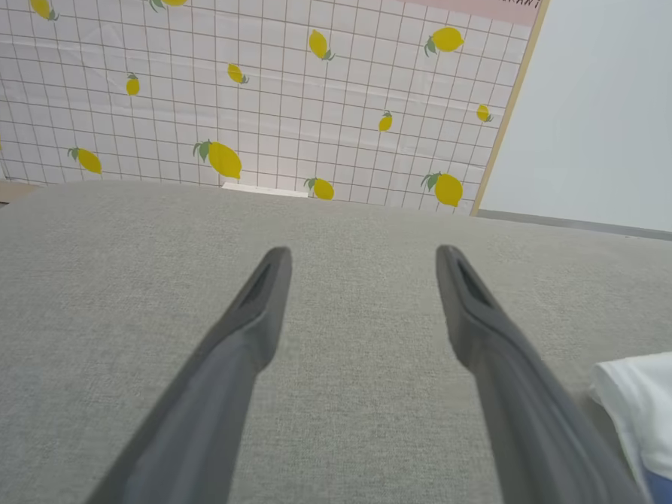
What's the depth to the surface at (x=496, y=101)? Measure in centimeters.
Somewhere near 84.1 centimeters.
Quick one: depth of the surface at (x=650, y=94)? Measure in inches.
Depth: 38.2 inches.
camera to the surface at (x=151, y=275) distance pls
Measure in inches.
11.4 inches from the camera.
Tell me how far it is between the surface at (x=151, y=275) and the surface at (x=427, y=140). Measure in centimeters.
The distance is about 76.8 centimeters.
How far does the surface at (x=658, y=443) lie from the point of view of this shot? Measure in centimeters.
Maybe 18.8 centimeters.
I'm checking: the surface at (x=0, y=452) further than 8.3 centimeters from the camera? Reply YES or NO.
YES
